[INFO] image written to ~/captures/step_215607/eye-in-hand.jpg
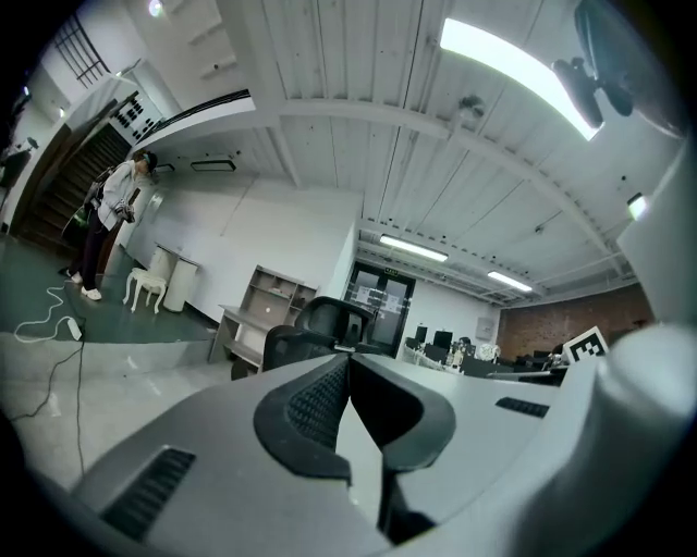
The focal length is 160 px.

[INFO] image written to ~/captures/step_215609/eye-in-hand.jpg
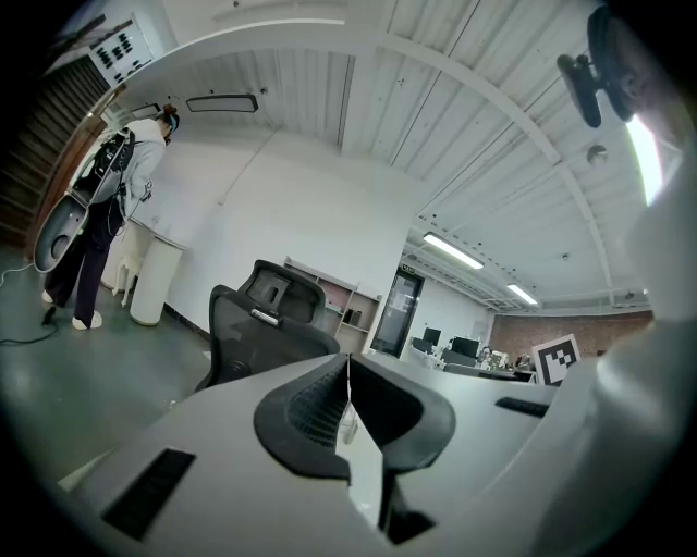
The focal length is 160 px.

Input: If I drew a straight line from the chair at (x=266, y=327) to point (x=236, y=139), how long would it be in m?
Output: around 2.69 meters
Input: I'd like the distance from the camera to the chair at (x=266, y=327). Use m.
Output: around 0.52 meters
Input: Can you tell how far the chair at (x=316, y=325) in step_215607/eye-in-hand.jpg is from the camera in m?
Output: around 0.58 meters
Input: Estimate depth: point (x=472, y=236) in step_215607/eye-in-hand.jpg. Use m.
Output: around 2.26 meters
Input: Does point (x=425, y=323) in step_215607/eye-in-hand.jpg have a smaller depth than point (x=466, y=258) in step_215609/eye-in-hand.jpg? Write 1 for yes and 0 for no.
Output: 0
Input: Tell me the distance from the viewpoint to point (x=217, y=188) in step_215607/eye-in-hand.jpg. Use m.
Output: around 2.35 meters
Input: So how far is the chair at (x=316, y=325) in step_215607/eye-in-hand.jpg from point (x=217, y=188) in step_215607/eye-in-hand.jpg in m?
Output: around 3.39 meters
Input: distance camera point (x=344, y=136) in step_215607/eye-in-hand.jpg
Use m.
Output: around 1.47 meters
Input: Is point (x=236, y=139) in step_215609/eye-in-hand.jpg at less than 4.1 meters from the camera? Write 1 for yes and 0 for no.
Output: 1
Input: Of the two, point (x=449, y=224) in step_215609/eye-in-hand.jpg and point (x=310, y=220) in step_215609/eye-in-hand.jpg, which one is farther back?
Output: point (x=449, y=224) in step_215609/eye-in-hand.jpg
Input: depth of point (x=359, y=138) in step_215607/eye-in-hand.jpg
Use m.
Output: around 1.45 meters
